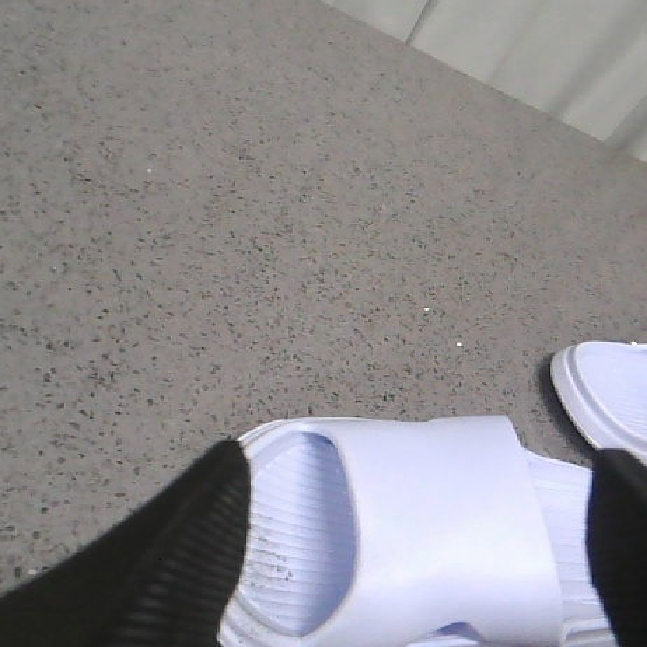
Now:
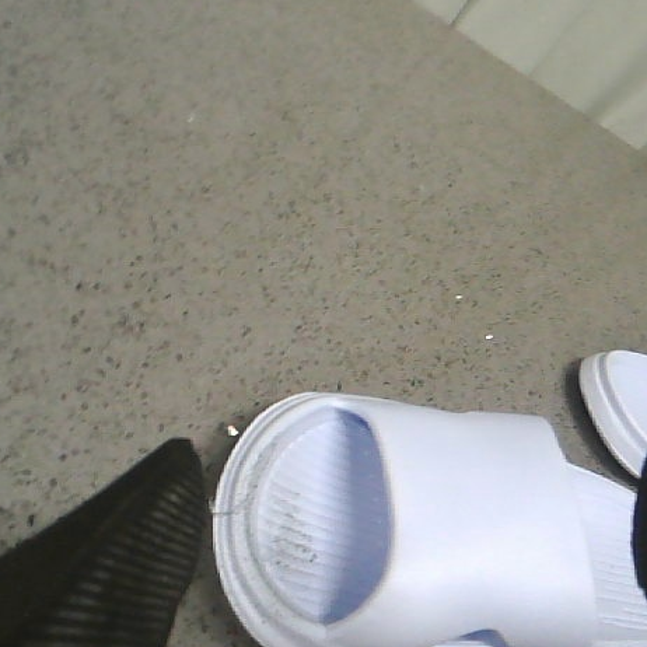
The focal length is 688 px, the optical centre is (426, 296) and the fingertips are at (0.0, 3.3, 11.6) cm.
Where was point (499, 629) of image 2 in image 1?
[468, 621]
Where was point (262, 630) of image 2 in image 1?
out of view
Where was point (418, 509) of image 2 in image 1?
[382, 517]
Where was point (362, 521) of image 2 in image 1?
[336, 536]
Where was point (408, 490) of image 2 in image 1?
[371, 502]
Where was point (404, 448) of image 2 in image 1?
[367, 462]
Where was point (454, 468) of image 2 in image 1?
[417, 474]
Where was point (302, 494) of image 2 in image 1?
[273, 517]
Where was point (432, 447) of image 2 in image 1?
[395, 457]
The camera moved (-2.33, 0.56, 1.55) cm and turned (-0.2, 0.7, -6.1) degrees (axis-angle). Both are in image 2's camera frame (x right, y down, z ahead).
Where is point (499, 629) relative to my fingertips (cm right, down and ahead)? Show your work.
Match in image 1: (468, 621)
Lens distortion: small
Corrected for the turn = (468, 621) rotated by (0.2, -0.7, 6.1) degrees = (425, 620)
Shift in x = 425 - 499 = -74 px
Pixels from centre = 425 - 426 = -1 px
Depth = (focal length * move right - pixels from centre * move ahead) / shift = (688 * (-2.33) - (-1) * 1.55) / (-74) = (-1603.04 - (-1.55)) / (-74) = -1601.49 / (-74) = 21.6 cm
Right of the camera ≈ 2.3 cm
Down from the camera ≈ 10.3 cm
From the fingertips = (right, down, depth) - fingertips = (2.3, 10.3, 21.6) - (0.0, 3.3, 11.6) = (2.3, 7.0, 10.0) cm
Would closing now pinch that exact spot? no
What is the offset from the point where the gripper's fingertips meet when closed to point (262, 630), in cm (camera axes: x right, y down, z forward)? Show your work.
Match in image 1: out of view, so can't triangulate
Estimated depth ≈ 19.7 cm
Right of the camera ≈ -4.6 cm
Down from the camera ≈ 9.4 cm
From the fingertips = (right, down, depth) - fingertips = (-4.6, 9.4, 19.7) - (0.0, 3.3, 11.6) = (-4.6, 6.1, 8.1) cm
Would closing now pinch that exact spot? no
